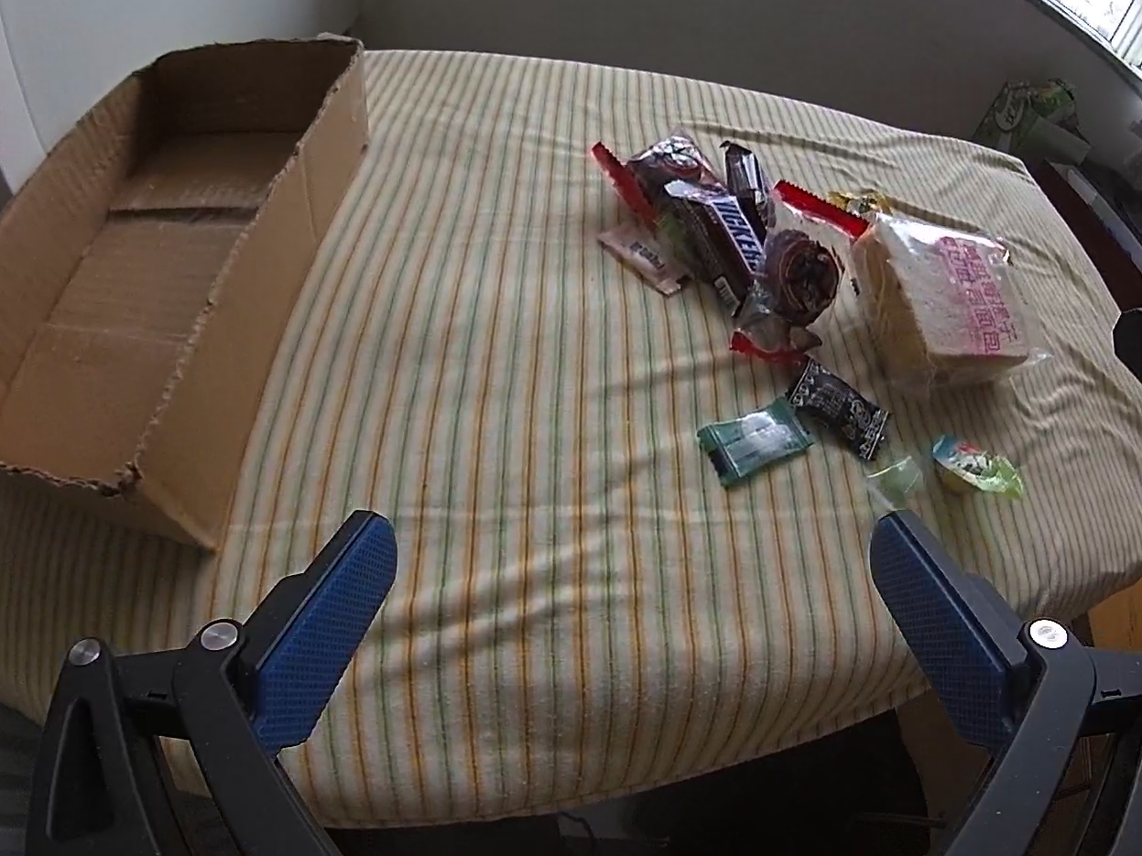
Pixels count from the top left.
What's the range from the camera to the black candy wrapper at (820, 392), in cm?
Roughly 23.7cm
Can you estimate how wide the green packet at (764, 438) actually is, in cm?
Roughly 2.2cm
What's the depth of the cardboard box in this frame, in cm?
Roughly 19.5cm
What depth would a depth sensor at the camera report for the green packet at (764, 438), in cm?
Roughly 22.2cm
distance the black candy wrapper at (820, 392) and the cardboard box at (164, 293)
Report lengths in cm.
Roughly 30.7cm
